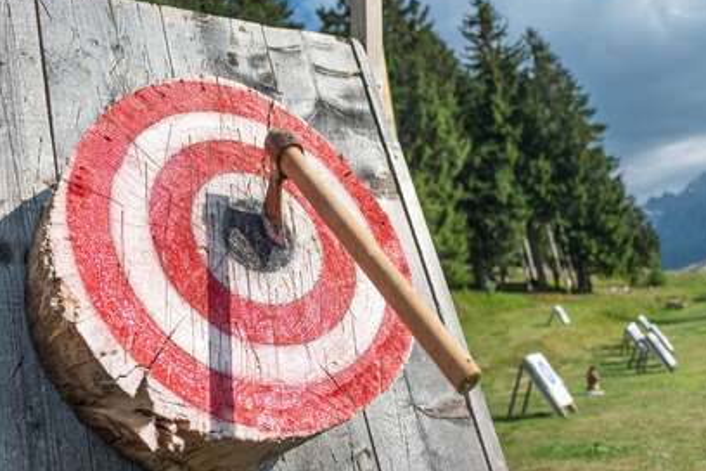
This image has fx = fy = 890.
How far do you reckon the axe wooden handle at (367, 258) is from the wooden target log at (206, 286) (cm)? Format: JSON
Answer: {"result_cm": 21.7}
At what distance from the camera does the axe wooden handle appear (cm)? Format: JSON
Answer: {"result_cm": 107.2}
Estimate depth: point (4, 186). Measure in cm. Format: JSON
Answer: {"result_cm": 119.3}
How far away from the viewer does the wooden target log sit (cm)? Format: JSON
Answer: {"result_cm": 113.7}
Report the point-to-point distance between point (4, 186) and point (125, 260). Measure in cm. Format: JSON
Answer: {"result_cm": 23.5}
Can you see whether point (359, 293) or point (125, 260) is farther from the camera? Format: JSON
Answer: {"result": "point (359, 293)"}
